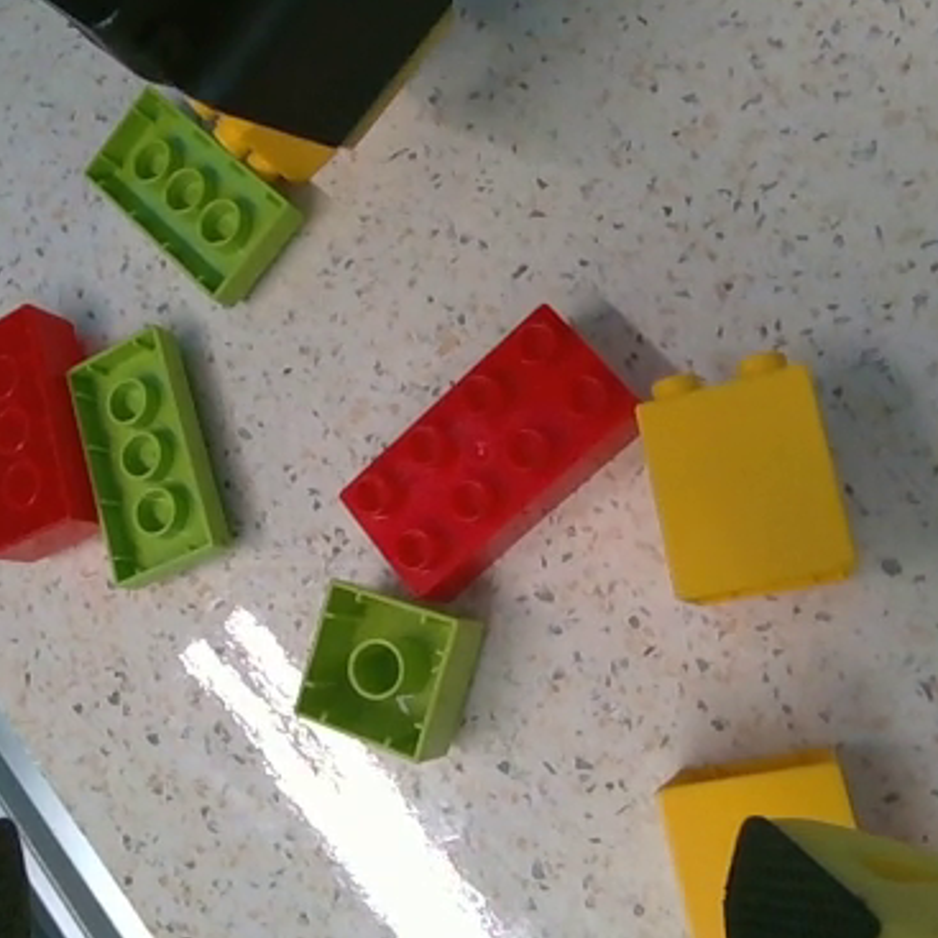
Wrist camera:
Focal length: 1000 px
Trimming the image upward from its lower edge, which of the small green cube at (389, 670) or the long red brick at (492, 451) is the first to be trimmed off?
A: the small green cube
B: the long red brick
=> A
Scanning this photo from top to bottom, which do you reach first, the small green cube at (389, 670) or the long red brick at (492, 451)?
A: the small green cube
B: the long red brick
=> B
